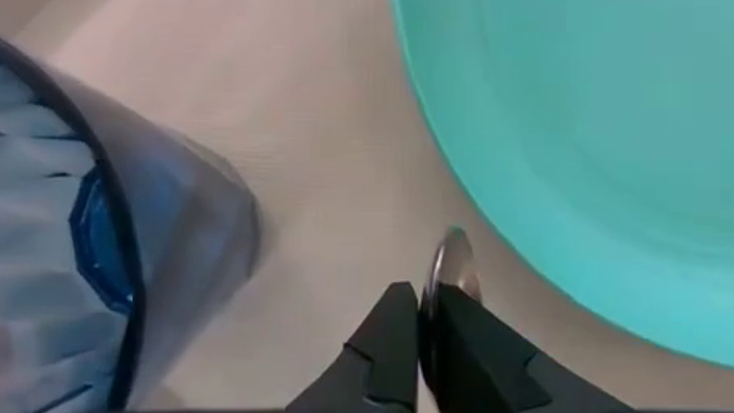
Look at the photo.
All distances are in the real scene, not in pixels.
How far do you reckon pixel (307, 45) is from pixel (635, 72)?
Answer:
Around 4.5 inches, point to point.
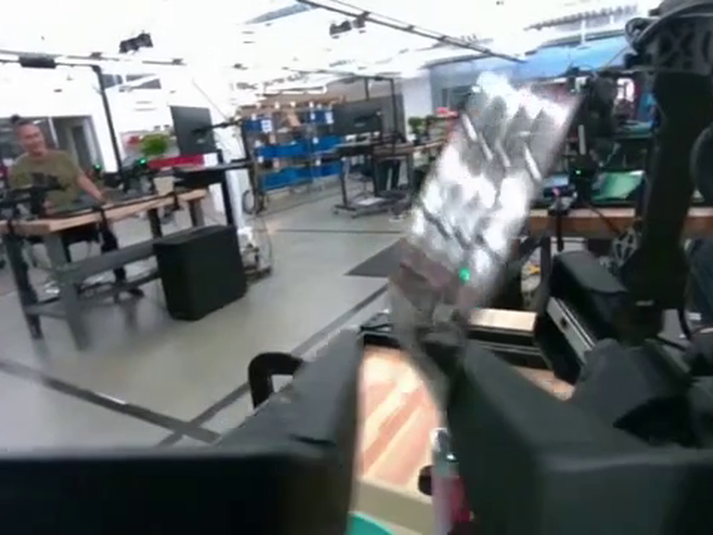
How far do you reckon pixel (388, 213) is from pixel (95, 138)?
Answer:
Around 121.5 inches, point to point.
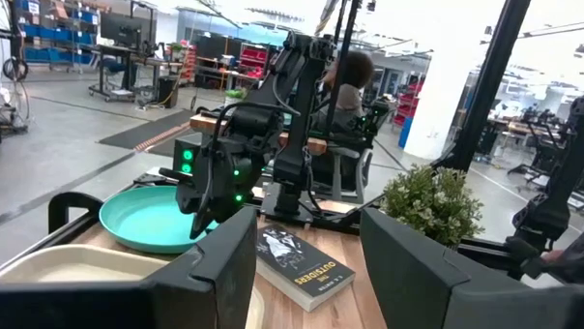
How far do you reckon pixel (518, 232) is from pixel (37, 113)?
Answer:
Around 190.2 inches, point to point.
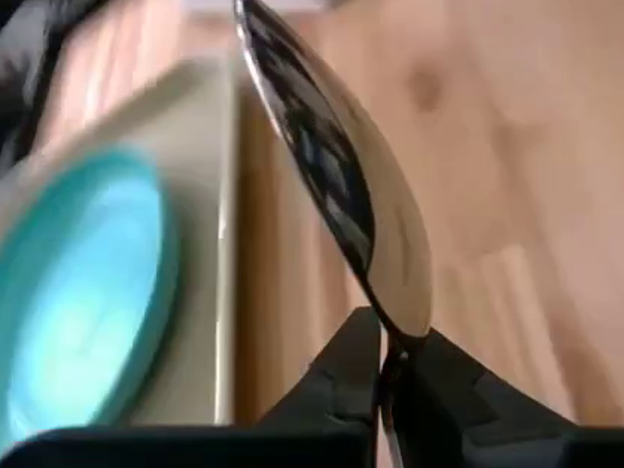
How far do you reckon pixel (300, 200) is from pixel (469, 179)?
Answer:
Around 4.3 inches, point to point.
